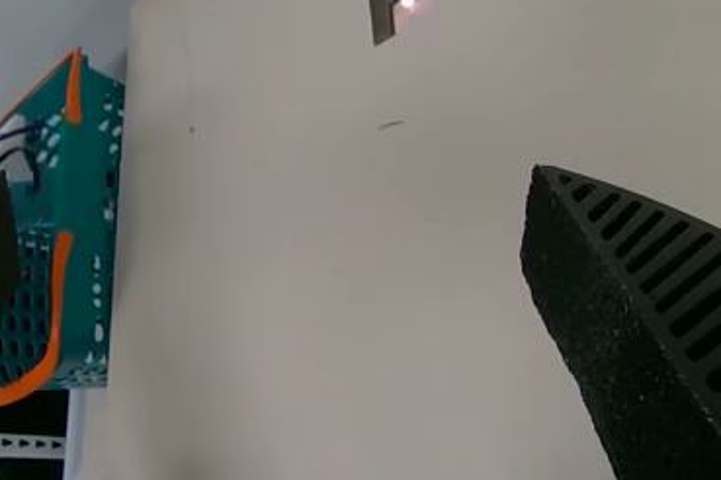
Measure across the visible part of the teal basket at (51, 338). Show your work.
Actual span ~ 36.2 cm
Edges: (31, 393), (86, 62)
Span in pixels = sqrt((86 - 31)**2 + (393 - 62)**2) = 336 px
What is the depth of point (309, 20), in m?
0.645
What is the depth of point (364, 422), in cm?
49.8
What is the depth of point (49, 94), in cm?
95.3
